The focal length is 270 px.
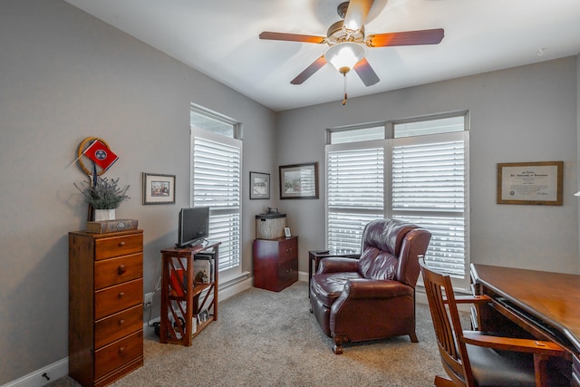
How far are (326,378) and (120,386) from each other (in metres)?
1.50

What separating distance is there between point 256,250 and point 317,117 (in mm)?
2326

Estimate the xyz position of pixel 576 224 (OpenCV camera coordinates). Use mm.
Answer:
(3023, 325, 2799)

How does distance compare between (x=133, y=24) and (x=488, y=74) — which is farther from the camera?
(x=488, y=74)

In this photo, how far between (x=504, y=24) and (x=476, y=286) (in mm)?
2224

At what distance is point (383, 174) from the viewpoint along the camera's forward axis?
12.4ft

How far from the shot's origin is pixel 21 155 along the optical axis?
72.7 inches

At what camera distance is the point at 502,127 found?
10.3ft

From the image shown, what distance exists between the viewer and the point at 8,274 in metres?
1.80

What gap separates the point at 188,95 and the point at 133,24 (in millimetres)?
862

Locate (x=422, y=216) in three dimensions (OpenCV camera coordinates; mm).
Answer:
(1759, 300, 3520)

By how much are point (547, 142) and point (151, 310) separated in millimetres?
4606

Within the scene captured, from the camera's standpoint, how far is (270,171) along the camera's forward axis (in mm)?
4543

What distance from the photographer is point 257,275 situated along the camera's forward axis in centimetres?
399

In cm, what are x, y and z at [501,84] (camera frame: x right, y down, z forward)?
(250, -128, 313)

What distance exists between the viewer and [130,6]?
2.12 meters

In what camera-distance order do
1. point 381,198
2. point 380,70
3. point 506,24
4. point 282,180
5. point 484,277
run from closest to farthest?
point 484,277 → point 506,24 → point 380,70 → point 381,198 → point 282,180

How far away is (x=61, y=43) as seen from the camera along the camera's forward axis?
2.05 m

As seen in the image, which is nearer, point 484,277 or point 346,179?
point 484,277

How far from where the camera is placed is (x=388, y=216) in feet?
12.3

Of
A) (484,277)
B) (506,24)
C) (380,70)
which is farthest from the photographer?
(380,70)

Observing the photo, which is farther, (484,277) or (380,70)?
(380,70)

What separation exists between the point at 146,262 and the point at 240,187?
1.62 meters
